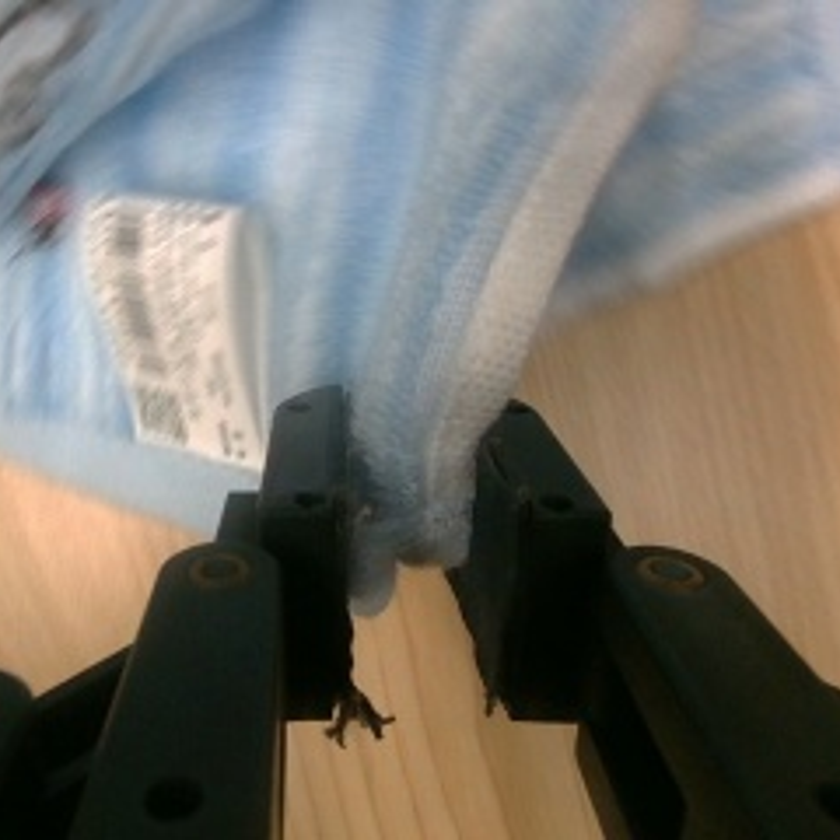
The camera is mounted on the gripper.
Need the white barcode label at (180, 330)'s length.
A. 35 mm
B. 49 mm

B

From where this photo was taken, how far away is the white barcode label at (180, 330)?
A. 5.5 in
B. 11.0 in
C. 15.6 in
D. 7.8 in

A

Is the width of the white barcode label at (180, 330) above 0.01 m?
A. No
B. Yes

B

